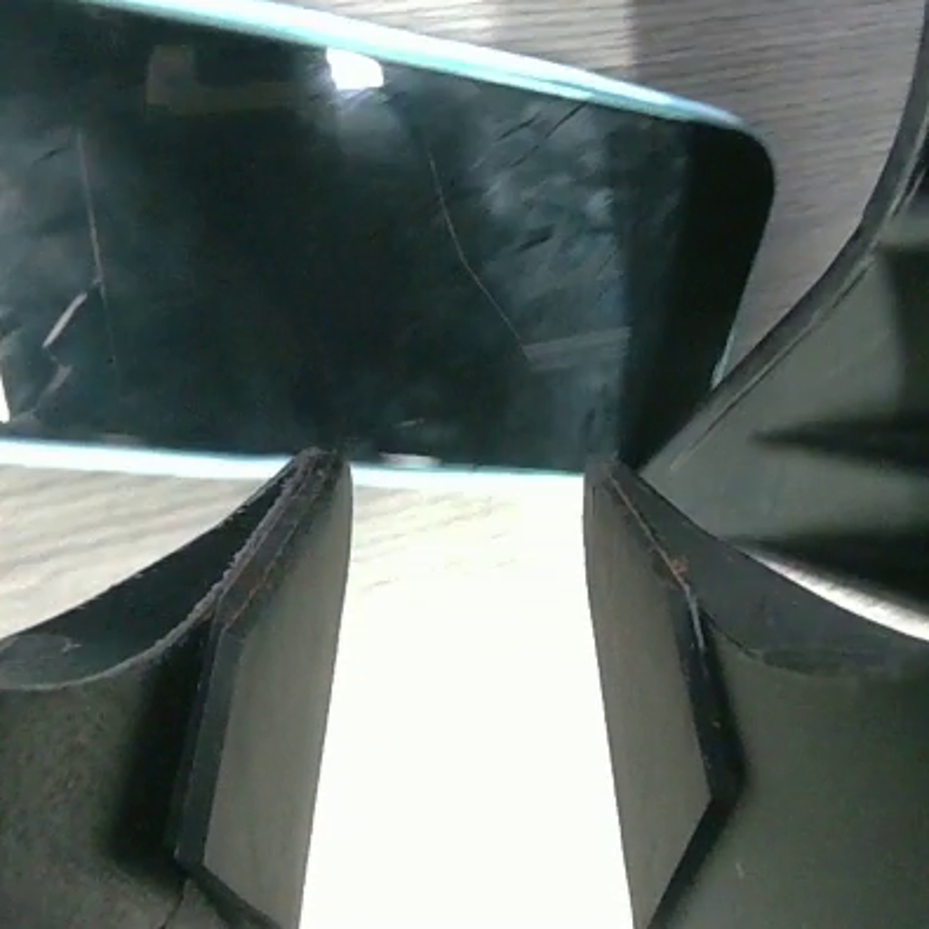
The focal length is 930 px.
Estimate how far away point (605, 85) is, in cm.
16.8
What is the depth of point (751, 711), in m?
0.063
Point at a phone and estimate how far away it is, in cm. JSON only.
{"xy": [156, 224], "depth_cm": 15.1}
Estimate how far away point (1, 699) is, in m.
0.043
